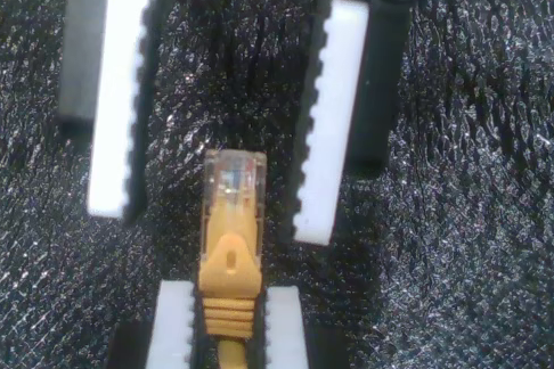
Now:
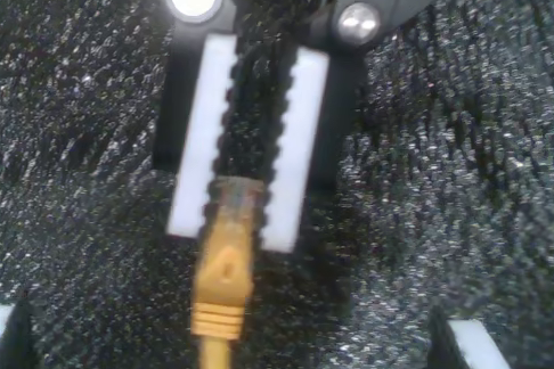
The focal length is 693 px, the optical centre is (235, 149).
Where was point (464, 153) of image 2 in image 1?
[487, 130]
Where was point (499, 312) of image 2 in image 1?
[528, 298]
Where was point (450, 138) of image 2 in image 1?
[472, 115]
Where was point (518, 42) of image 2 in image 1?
[543, 12]
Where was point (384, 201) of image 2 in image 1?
[403, 182]
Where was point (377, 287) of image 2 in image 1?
[398, 273]
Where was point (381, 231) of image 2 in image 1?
[400, 215]
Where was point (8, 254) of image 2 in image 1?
[15, 242]
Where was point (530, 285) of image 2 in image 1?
out of view
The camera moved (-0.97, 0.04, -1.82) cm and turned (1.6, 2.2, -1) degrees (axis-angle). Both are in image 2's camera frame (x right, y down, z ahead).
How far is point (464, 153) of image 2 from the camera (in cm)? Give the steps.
Match in image 1: (487, 130)
Lens distortion: small
Corrected for the turn = (487, 130) rotated by (-1.6, -2.2, 1) degrees = (457, 154)
Shift in x = 457 - 464 = -7 px, too small to triangulate
Depth by eye ≈ 42.3 cm
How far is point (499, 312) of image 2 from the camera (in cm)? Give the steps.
Match in image 1: (528, 298)
Lens distortion: small
Corrected for the turn = (528, 298) rotated by (-1.6, -2.2, 1) degrees = (496, 321)
Shift in y = 321 - 312 = 9 px, too small to triangulate
Depth by eye ≈ 41.1 cm
